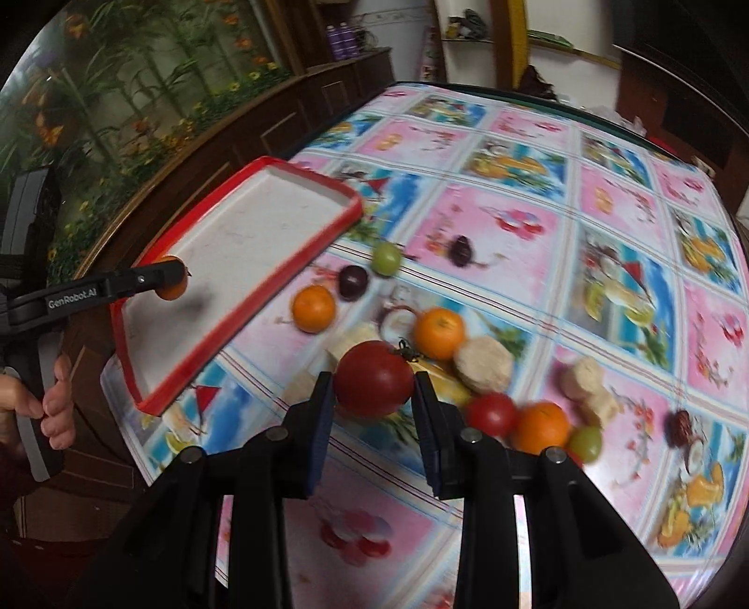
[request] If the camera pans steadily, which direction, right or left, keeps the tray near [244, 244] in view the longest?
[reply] left
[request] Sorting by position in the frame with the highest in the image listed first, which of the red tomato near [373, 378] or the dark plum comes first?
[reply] the dark plum
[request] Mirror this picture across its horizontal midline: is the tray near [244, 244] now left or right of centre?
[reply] left
